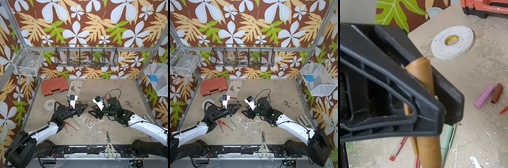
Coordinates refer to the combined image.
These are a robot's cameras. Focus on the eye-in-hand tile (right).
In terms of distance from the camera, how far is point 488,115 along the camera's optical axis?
1.067ft

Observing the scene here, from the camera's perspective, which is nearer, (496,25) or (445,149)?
(445,149)

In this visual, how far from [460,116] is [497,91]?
0.279 meters

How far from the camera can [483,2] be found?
0.480 meters

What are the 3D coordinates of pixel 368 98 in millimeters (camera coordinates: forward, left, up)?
(121, 35, -9)

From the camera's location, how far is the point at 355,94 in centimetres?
11.3

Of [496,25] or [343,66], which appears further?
[496,25]

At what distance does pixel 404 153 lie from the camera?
35.2 cm

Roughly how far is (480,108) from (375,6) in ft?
0.891

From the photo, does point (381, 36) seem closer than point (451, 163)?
Yes

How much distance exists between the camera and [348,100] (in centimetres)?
11.4

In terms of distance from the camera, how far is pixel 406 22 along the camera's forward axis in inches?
26.06

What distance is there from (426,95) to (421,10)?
2.058ft

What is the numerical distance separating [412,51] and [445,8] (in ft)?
2.088

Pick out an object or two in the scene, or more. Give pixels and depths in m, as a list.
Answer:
- tape (452, 41): 0.499 m

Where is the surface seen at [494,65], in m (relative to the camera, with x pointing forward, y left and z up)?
(0.394, -0.163, 0.039)

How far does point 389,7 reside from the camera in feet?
2.010

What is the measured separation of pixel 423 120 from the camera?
8.5 cm
